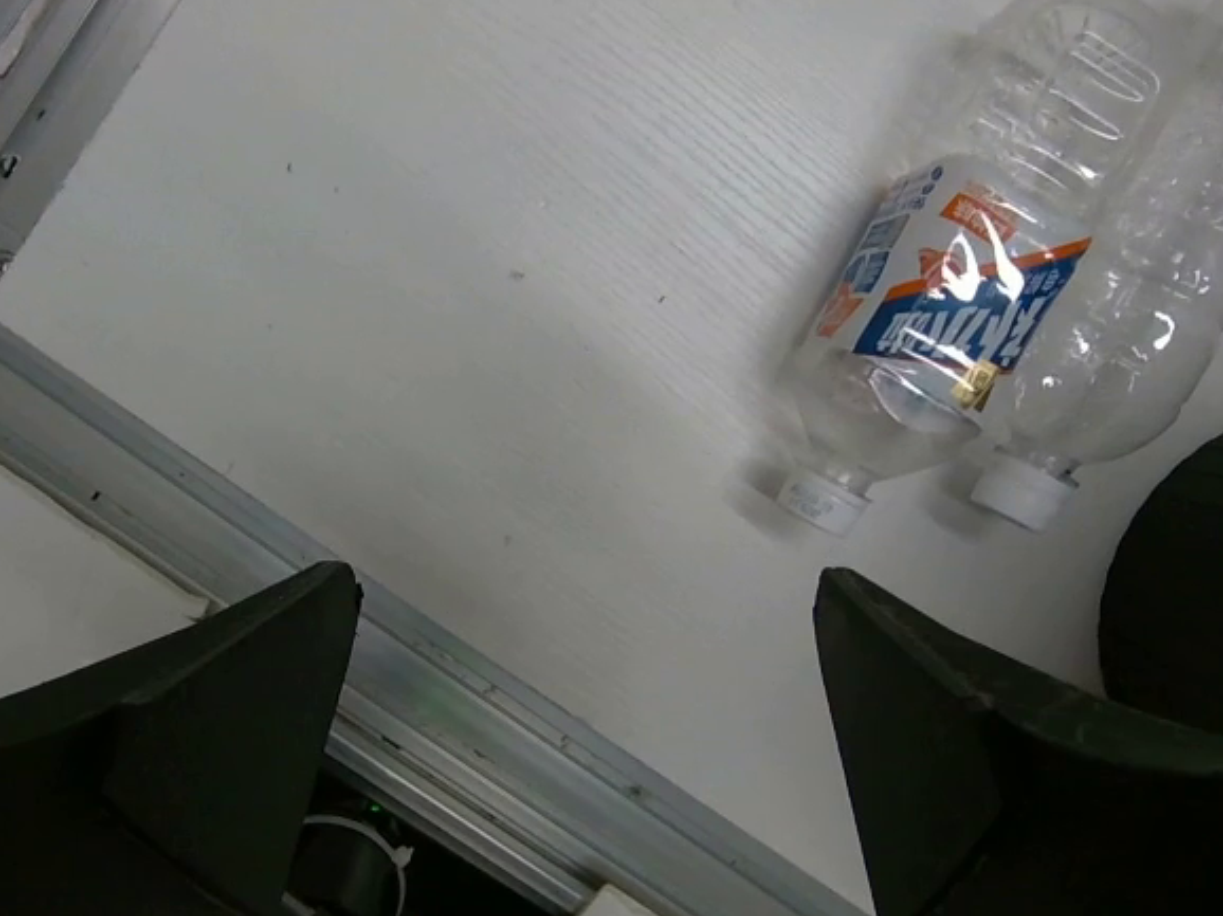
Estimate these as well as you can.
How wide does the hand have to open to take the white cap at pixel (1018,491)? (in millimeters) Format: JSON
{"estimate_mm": 29}
